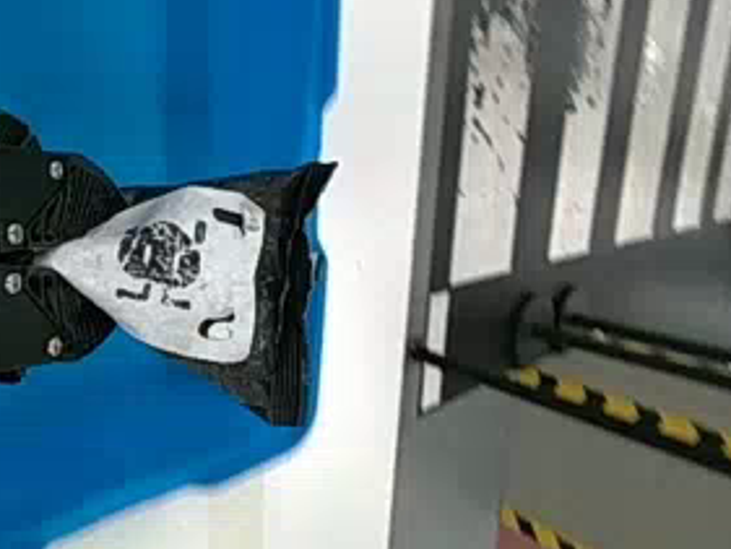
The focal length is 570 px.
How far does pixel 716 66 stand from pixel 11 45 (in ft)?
14.433

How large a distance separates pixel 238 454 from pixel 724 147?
481.1 centimetres

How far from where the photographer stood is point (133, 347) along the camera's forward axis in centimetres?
31.9

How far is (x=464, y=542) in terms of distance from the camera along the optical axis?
2432 mm

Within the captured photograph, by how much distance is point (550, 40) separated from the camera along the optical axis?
2144 millimetres

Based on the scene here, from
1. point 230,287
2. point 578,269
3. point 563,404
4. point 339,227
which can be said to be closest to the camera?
point 230,287

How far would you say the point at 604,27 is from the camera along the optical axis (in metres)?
2.459

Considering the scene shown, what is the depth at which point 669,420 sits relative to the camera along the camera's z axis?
2.162 m

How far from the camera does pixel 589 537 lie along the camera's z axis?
2.363 meters

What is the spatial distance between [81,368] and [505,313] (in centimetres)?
214.5

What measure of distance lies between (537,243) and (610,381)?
64.0 cm

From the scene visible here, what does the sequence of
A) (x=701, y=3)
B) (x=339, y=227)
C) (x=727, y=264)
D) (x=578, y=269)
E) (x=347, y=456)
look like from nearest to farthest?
1. (x=339, y=227)
2. (x=347, y=456)
3. (x=578, y=269)
4. (x=701, y=3)
5. (x=727, y=264)

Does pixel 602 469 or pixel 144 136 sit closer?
pixel 144 136

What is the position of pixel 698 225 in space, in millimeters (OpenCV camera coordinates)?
(2285, -347, 4148)

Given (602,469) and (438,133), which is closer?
(438,133)

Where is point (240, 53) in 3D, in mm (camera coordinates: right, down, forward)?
(-71, -126, 310)

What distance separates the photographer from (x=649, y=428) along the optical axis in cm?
144.2

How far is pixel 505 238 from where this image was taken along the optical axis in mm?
2195

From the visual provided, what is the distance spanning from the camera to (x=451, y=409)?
2143mm

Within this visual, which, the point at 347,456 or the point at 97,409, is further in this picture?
the point at 347,456

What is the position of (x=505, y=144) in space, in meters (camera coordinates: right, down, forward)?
(0.492, -0.466, 2.059)

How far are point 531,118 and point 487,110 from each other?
0.316 meters

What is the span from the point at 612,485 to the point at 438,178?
4.593 ft
